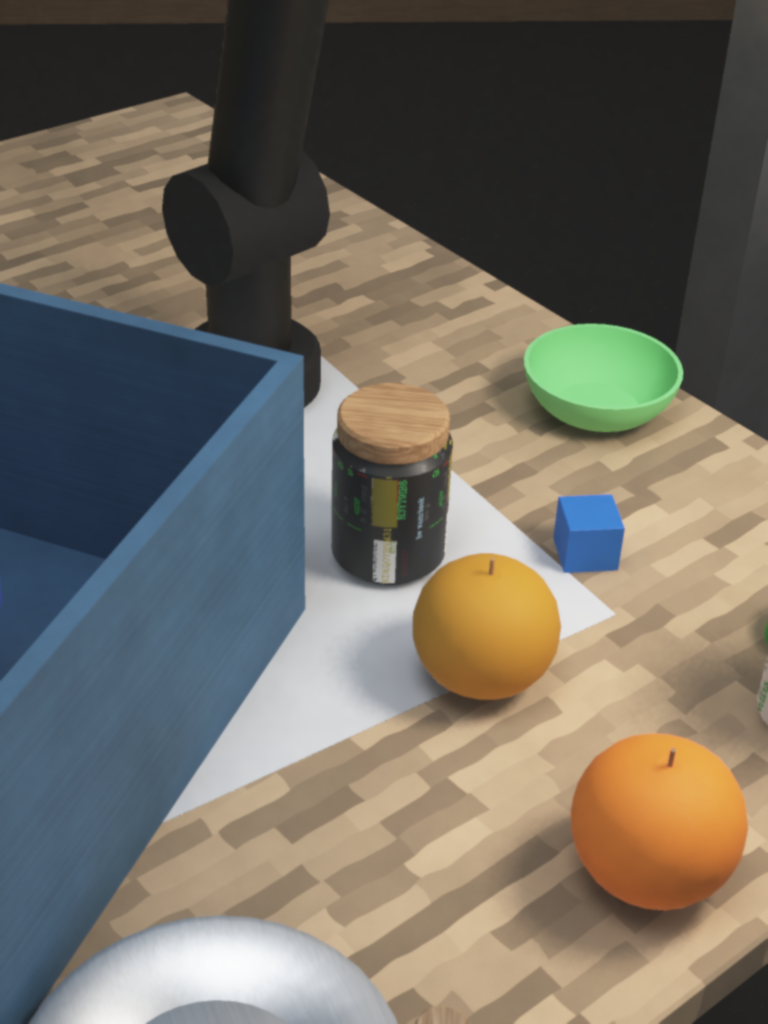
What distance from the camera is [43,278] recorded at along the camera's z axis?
114.3 centimetres

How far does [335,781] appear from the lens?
29.55 inches

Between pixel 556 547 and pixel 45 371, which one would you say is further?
pixel 556 547

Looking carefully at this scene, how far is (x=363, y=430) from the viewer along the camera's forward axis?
81.4 cm

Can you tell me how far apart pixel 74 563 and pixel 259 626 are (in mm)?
148

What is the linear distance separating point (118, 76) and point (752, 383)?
2.07 meters

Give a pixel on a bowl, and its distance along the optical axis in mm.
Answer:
(602, 376), 1041 mm

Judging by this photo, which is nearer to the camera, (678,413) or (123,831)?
(123,831)

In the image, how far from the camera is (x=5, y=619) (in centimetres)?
83.3

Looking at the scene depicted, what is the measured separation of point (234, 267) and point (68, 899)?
0.42m

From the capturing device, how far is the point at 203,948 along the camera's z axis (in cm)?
65.6

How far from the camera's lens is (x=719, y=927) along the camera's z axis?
0.69 meters

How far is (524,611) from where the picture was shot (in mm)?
757

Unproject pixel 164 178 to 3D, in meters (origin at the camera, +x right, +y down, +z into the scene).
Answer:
(-0.189, -0.287, 1.284)

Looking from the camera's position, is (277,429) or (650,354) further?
(650,354)

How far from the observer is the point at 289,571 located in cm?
80.9

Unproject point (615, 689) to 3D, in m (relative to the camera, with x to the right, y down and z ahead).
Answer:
(0.125, 0.096, 0.808)

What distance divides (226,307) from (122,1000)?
1.548ft
